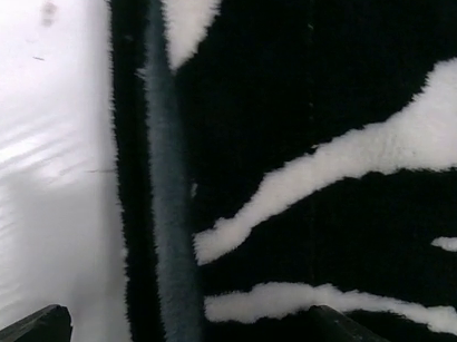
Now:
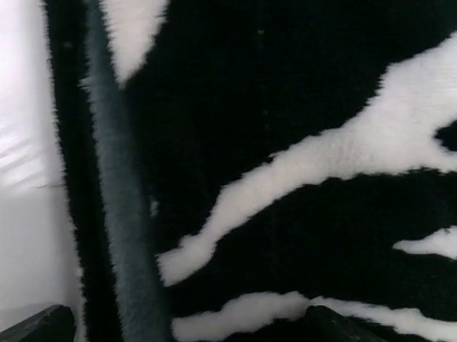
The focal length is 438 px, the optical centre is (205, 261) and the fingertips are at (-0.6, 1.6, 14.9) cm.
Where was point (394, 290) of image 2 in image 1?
[430, 287]
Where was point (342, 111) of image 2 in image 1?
[387, 106]
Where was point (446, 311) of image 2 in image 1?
out of view
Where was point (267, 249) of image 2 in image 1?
[304, 239]
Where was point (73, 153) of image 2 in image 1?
[126, 139]
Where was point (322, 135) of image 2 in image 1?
[366, 129]
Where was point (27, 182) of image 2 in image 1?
[80, 166]
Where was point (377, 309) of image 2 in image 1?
[411, 306]
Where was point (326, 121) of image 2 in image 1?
[370, 116]
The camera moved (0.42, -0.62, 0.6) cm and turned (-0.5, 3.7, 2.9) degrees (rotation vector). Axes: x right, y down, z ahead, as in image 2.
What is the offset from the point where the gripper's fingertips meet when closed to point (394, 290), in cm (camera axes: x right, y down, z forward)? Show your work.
In image 1: (430, 287)
Lens distortion: small
Corrected for the turn = (430, 287) rotated by (0.5, -3.7, -2.9) degrees = (396, 272)
Shift in y = 272 - 290 = -18 px
Pixels from centre = 272 - 261 = 11 px
Depth = (focal length × move down - pixels from centre × move ahead) / shift = (438 × (-0.62) - 11 × 0.6) / (-18) = (-271.56 - 6.6) / (-18) = -278.16 / (-18) = 15.5 cm
Right of the camera = (x - centre x) × depth / focal length = (394 - 205) × 15.5 / 438 = 6.7 cm
Down from the camera = (y - centre y) × depth / focal length = (290 - 261) × 15.5 / 438 = 1.0 cm
From the fingertips = (right, down, depth) - fingertips = (6.7, 1.0, 15.5) - (-0.6, 1.6, 14.9) = (7.3, -0.6, 0.6) cm
Between the fingers? no
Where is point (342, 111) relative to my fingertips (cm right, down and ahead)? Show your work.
In image 1: (387, 106)
Lens distortion: small, but there's too little parallax to triangulate reliably
Estimated depth ≈ 13.2 cm
Right of the camera = (x - centre x) × depth / focal length = (342 - 205) × 13.2 / 438 = 4.1 cm
Down from the camera = (y - centre y) × depth / focal length = (111 - 261) × 13.2 / 438 = -4.5 cm
From the fingertips = (right, down, depth) - fingertips = (4.1, -4.5, 13.2) - (-0.6, 1.6, 14.9) = (4.7, -6.1, -1.7) cm
Between the fingers? no
